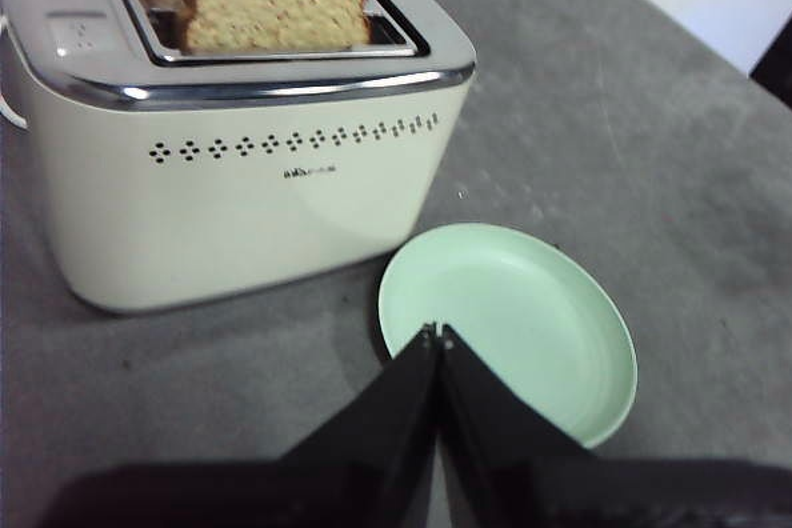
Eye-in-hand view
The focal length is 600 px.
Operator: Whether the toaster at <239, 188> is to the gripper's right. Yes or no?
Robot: No.
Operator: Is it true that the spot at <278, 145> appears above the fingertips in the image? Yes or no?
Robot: Yes.
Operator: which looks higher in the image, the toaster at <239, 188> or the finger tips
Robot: In the image, the toaster at <239, 188> appears higher than the finger tips.
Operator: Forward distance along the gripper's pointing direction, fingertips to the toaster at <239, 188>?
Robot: Around 20.6 centimeters forward.
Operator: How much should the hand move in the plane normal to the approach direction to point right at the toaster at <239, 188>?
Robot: Go 10.9 centimeters left and 2.8 centimeters down.
